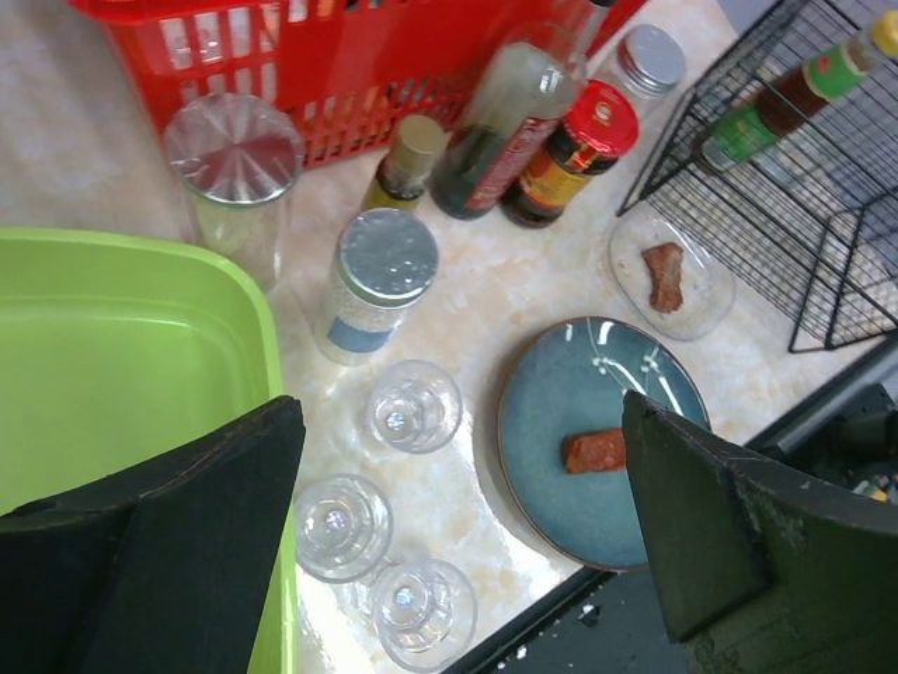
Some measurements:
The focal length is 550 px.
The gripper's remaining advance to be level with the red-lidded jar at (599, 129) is thirty centimetres.
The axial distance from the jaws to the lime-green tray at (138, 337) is sixteen centimetres.
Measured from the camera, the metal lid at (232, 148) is twenty-nine centimetres away.
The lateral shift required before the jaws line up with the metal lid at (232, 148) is twelve centimetres to the left.
